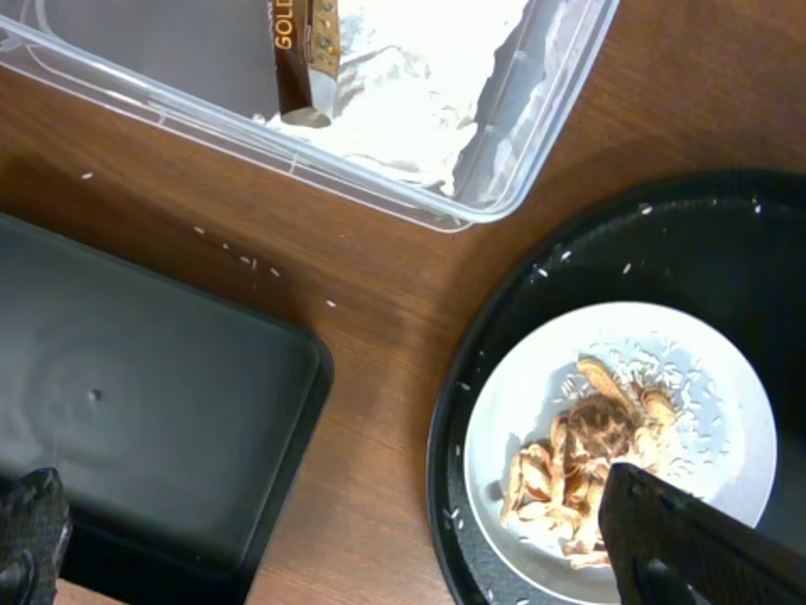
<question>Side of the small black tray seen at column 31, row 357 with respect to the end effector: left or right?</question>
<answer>left</answer>
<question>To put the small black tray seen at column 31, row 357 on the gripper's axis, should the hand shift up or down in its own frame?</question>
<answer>down</answer>
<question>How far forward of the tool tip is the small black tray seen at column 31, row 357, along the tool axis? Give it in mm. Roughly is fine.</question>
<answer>225</answer>
